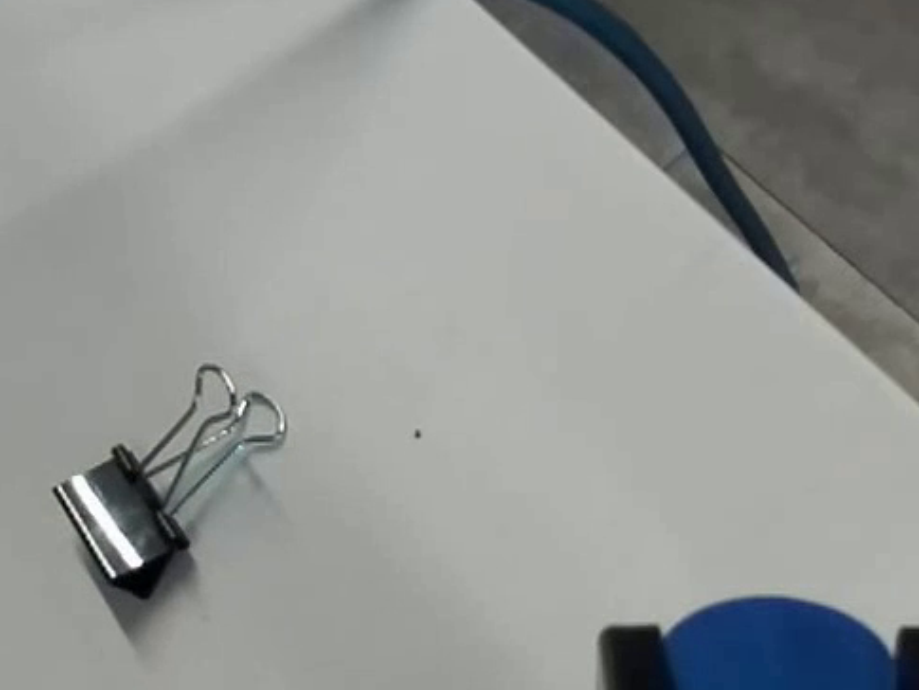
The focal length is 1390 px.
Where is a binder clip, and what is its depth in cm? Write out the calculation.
Pixel: (126, 497)
Endpoints: (91, 553), (236, 388)
Span in pixels = √((236 - 91)² + (553 - 388)²) = 220 px
Real span ≈ 5.5 cm
Distance from the camera = focal length · real span / span in pixels = 1390 · 5.5 / 220 = 34.8 cm
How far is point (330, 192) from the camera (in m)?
0.362
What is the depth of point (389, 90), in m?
0.365
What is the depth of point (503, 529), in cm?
31.1
